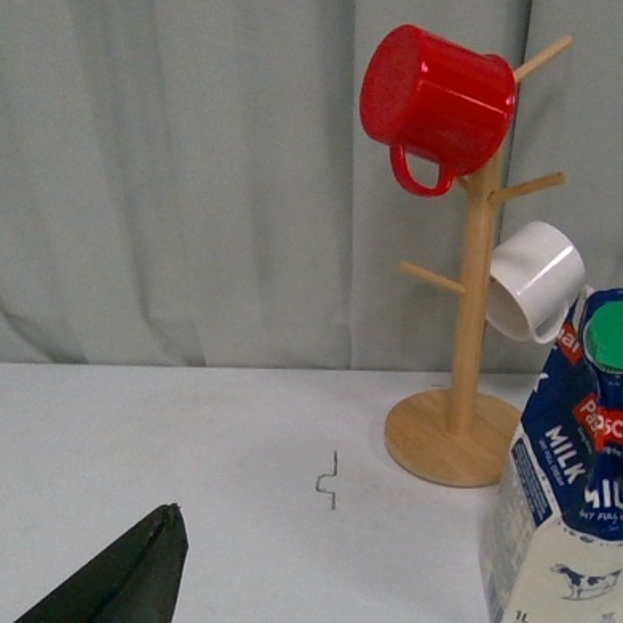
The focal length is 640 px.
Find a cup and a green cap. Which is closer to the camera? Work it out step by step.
Cup: at (537, 270), depth ≈ 46.8 cm
Green cap: at (622, 336), depth ≈ 28.1 cm
Depths: 28.1 < 46.8
Answer: green cap
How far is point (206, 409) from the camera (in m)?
0.582
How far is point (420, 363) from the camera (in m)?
0.636
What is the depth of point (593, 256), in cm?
55.0
